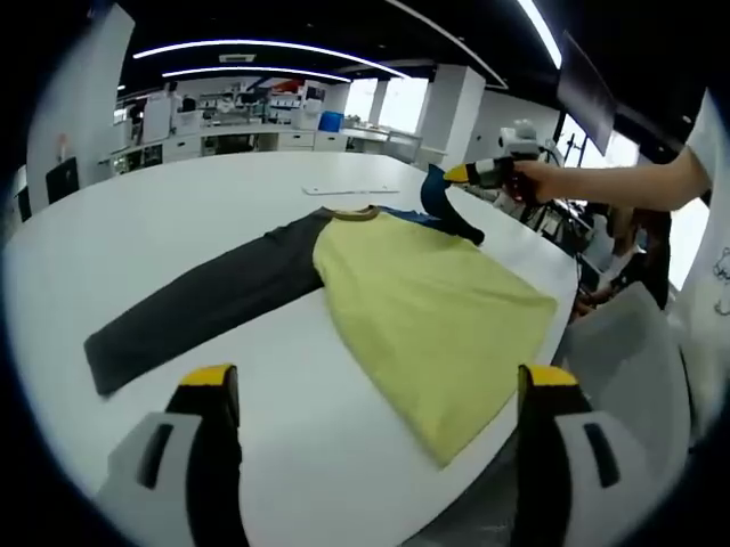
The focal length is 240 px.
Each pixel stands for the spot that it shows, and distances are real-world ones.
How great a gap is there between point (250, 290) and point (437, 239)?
347mm

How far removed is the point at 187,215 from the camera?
357 mm

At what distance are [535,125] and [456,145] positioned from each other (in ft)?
6.307

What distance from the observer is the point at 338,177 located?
71.3cm

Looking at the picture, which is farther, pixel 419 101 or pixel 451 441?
pixel 419 101

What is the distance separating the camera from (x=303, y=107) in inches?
81.29

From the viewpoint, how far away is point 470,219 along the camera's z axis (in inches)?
25.99

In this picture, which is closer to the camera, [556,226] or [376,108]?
[556,226]

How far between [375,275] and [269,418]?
0.223 metres

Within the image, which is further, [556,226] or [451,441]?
[556,226]

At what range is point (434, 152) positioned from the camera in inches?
139.58

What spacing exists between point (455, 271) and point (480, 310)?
0.088 metres

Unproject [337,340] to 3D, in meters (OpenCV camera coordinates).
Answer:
(-0.039, 0.073, 0.233)

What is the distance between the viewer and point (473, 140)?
15.318 ft

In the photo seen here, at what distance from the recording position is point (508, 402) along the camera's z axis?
199 millimetres

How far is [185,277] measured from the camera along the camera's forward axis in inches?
9.39

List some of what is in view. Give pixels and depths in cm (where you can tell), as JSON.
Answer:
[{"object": "thin pale strip", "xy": [348, 189], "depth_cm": 62.2}, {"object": "grey chair", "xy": [639, 365]}, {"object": "white table", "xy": [148, 217]}]

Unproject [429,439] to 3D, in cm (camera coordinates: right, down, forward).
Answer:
(4.4, 14.1, 15.8)
